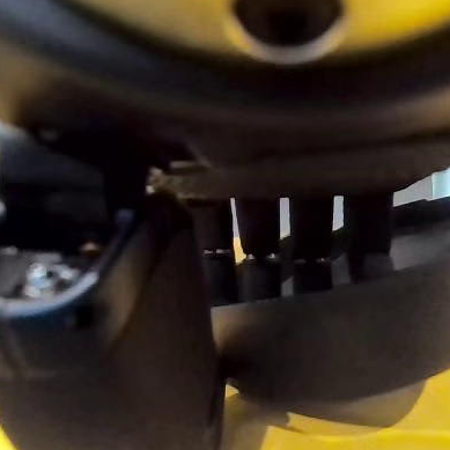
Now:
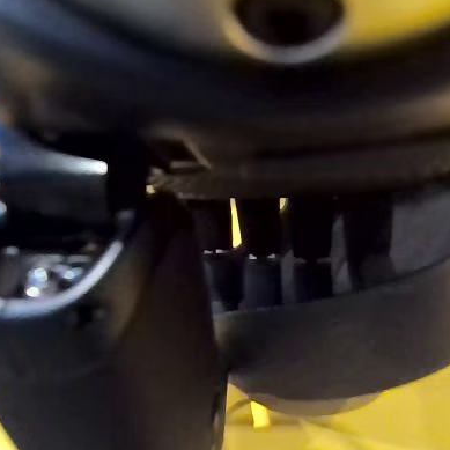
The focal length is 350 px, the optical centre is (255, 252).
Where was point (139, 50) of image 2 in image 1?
on the gripper
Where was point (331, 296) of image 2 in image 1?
on the gripper
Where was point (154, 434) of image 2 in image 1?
on the gripper
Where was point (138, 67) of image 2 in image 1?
on the gripper
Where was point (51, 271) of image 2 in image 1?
on the gripper
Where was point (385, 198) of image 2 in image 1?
on the gripper
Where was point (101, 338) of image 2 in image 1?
on the gripper
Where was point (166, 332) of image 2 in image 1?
on the gripper
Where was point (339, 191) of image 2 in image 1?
on the gripper
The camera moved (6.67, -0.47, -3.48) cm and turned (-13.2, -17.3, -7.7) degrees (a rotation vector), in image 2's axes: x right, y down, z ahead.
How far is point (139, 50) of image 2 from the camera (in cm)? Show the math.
In image 1: it moves with the camera, so can't triangulate
Depth ≈ 4.4 cm
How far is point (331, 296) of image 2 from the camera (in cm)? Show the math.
In image 1: it moves with the camera, so can't triangulate
Depth ≈ 7.7 cm
